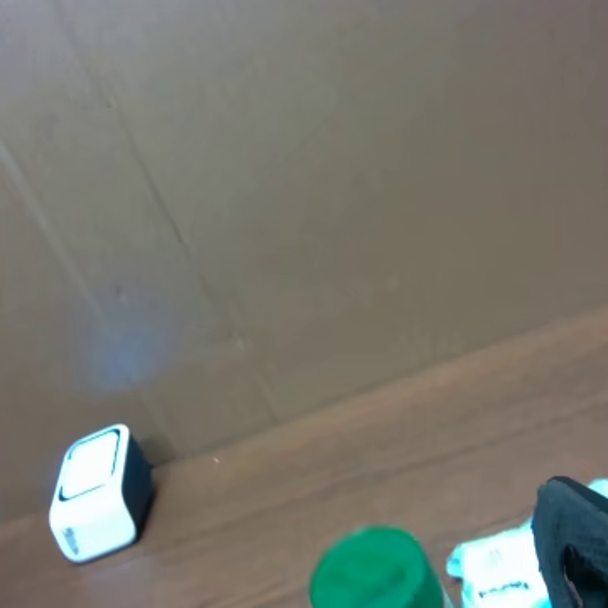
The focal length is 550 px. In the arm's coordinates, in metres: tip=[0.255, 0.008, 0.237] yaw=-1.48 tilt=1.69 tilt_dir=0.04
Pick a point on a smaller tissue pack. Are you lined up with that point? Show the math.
Smaller tissue pack: at (494, 559)
Spot straight below the gripper: below the image
Error right in the image ≈ 0.037 m
Error up in the image ≈ 0.189 m
Image right, in the arm's axes = (cos(yaw), sin(yaw)) = (cos(-1.48), sin(-1.48)) = (0.091, -0.996)
Image up, in the arm's axes = (-sin(yaw), cos(yaw)) = (0.996, 0.091)
Move = error right × image right + error up × image up = 0.037 × (0.091, -0.996) + 0.189 × (0.996, 0.091) = (0.192, -0.020) m
Target = tip + move = (0.255, 0.008) + (0.192, -0.020) = (0.447, -0.012) m
Distance to move = √(0.192² + (-0.020)²) = 0.193 m
Lined up (within 0.02 m)? 0.193 ≥ 0.02, so no
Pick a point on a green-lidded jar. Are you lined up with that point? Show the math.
Green-lidded jar: at (374, 573)
Spot straight below the gripper: below the image
Error right in the image ≈ -0.023 m
Error up in the image ≈ 0.149 m
Image right, in the arm's axes = (cos(yaw), sin(yaw)) = (cos(-1.48), sin(-1.48)) = (0.091, -0.996)
Image up, in the arm's axes = (-sin(yaw), cos(yaw)) = (0.996, 0.091)
Move = error right × image right + error up × image up = -0.023 × (0.091, -0.996) + 0.149 × (0.996, 0.091) = (0.146, 0.036) m
Target = tip + move = (0.255, 0.008) + (0.146, 0.036) = (0.401, 0.044) m
Distance to move = √(0.146² + 0.036²) = 0.150 m
Lined up (within 0.02 m)? 0.150 ≥ 0.02, so no
